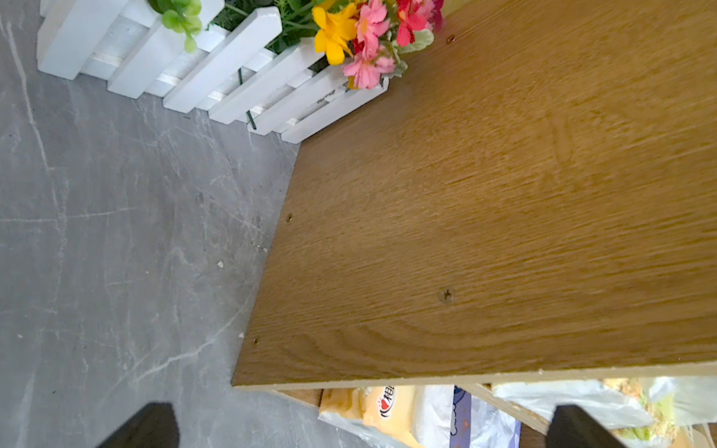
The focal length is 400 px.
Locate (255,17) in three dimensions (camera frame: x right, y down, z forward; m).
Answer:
(-0.057, -0.108, 0.214)

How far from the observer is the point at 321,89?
29.5 cm

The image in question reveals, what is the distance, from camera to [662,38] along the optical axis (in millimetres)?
175

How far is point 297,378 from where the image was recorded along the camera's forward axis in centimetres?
23.3

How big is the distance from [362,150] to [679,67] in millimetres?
190

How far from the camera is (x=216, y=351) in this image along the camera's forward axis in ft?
0.891

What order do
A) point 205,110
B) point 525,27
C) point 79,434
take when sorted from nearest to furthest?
point 79,434, point 525,27, point 205,110

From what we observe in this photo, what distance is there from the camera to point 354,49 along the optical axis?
0.739 feet

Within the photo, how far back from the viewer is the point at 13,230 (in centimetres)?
20.3

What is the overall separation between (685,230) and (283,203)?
0.907ft

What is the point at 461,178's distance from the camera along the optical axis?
21.9 centimetres

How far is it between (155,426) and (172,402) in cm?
17.6

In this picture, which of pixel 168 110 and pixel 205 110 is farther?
pixel 205 110

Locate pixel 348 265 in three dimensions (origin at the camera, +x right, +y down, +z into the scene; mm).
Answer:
(-7, 24, 249)

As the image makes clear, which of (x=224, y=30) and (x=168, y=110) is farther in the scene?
(x=168, y=110)

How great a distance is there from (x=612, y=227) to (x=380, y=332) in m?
0.114

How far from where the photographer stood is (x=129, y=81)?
248 mm

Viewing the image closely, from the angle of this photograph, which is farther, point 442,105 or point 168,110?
point 168,110

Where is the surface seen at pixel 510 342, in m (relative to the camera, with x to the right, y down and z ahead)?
(0.060, 0.044, 0.160)

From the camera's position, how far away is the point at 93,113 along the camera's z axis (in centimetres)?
24.5

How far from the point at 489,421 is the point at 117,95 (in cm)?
36.5

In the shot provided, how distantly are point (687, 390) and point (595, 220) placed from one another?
162 mm

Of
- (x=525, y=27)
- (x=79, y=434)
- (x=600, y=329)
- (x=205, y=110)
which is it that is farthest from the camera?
(x=205, y=110)
